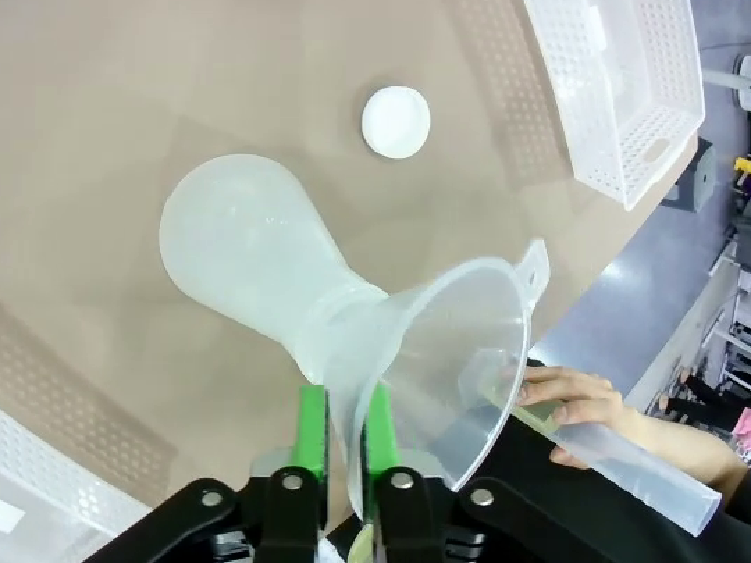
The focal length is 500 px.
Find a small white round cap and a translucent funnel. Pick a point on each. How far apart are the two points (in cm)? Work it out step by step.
Small white round cap: at (394, 121), depth ~ 35.4 cm
Translucent funnel: at (463, 355), depth ~ 18.1 cm
Offset in the image plane ~ 14.9 cm
Depth offset = 35.4 - 18.1 = 17.3 cm
Total distance = sqrt(offset in the image plane**2 + depth offset**2) = sqrt(14.9**2 + 17.3**2) = 22.8 cm
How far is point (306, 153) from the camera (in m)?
0.338
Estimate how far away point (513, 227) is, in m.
0.466
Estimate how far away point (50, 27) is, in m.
0.230
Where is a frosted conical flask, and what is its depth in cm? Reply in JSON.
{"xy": [244, 242], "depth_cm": 24.8}
